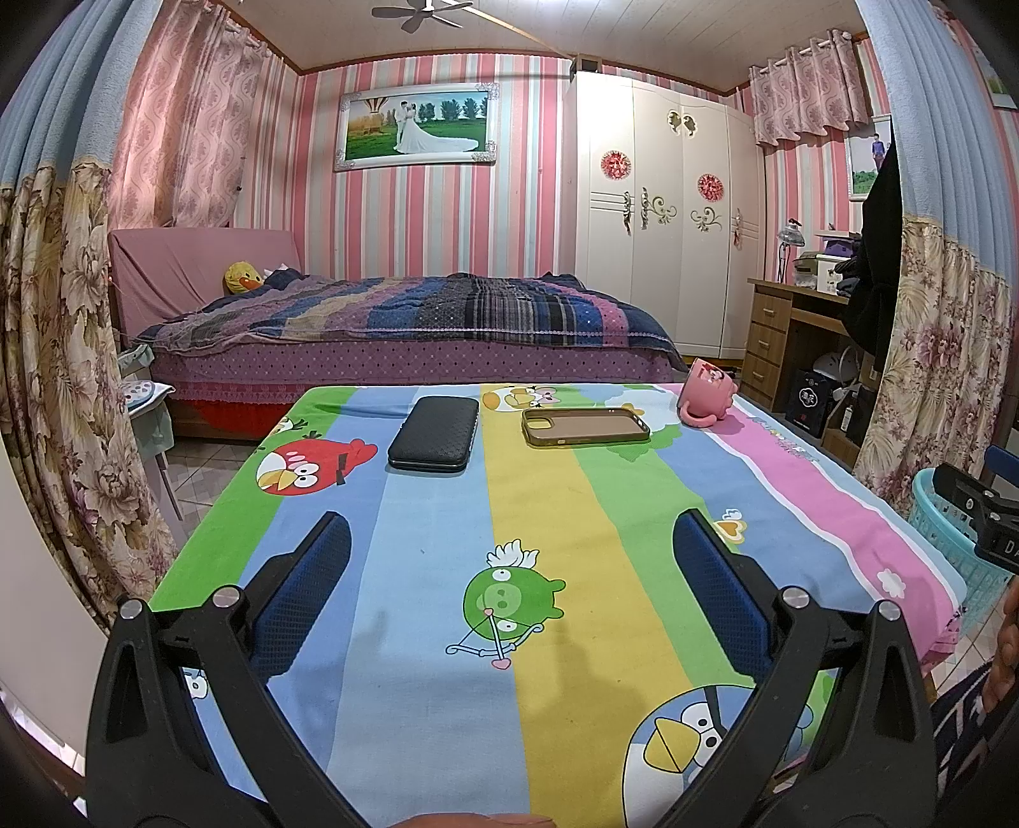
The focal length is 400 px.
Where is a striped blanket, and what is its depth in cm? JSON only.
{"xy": [549, 309], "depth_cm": 126.2}
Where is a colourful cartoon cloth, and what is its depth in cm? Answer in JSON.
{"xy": [511, 645], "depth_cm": 19.8}
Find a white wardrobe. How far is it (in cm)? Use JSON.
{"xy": [663, 179], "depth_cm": 229.0}
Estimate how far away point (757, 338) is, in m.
2.072
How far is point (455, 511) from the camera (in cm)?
31.9
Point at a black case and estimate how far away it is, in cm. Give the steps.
Location: (437, 435)
Edge pixels: (399, 430), (472, 437)
Size in pixels = √((472 − 399)² + (437 − 430)²) = 73 px
Physical size ≈ 8.2 cm
Depth = focal length × physical size / size in pixels = 400 × 8.2 / 73 = 44.9 cm
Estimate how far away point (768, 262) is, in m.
2.483
